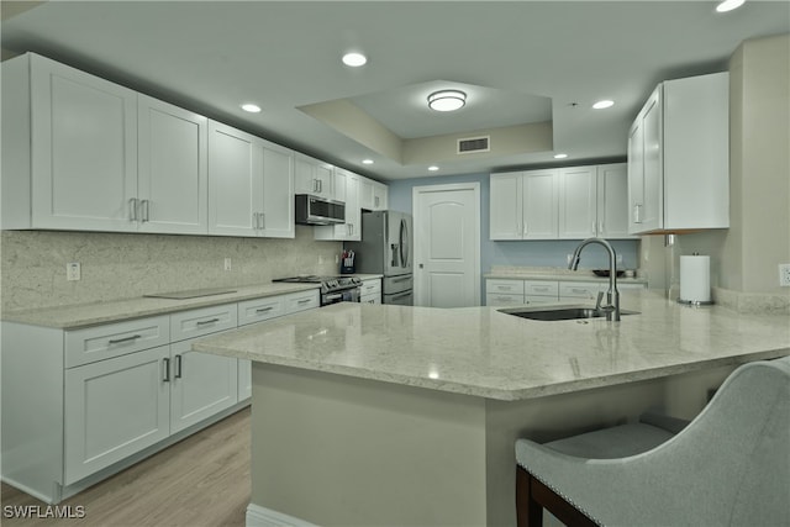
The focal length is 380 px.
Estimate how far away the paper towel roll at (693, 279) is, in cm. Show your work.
Opposite edges: (695, 254), (695, 304)
Real size ≈ 29.6 cm
Apparent size = 304 - 254 = 50 px
Depth = focal length × real size / apparent size = 380 × 29.6 / 50 = 225.0 cm
